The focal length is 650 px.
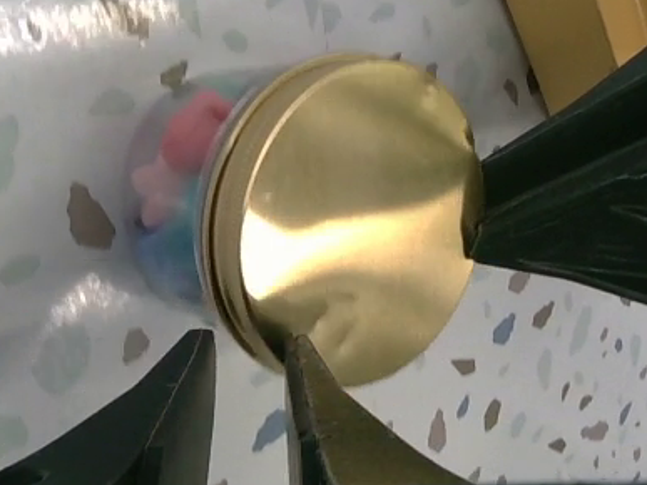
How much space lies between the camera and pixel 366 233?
0.520 feet

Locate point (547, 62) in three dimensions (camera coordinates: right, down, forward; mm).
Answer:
(96, -77, 284)

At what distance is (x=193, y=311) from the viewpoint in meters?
0.208

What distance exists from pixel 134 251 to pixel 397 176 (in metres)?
0.083

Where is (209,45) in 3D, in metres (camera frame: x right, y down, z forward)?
(-0.035, -0.061, 0.198)

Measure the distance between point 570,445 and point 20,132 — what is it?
0.333 meters

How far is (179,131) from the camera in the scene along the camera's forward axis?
0.182m

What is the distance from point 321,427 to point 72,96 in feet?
0.417

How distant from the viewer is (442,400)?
0.296 metres

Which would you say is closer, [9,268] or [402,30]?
[9,268]

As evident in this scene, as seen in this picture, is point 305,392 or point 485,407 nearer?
point 305,392

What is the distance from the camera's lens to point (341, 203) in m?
0.152

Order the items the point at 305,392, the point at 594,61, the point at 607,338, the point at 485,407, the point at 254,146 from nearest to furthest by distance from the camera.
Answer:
the point at 305,392 < the point at 254,146 < the point at 594,61 < the point at 485,407 < the point at 607,338

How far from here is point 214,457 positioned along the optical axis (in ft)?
0.728

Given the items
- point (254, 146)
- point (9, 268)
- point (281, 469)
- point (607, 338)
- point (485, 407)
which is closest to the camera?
point (254, 146)

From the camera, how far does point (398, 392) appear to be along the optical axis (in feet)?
0.907

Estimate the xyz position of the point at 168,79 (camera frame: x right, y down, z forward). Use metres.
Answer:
(-0.046, -0.049, 0.191)

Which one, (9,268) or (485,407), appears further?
(485,407)

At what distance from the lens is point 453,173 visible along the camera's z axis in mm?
173

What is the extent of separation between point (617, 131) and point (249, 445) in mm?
156

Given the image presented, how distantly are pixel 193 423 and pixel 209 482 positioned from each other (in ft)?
0.355

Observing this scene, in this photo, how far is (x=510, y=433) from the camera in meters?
0.334

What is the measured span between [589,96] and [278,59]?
0.315 ft
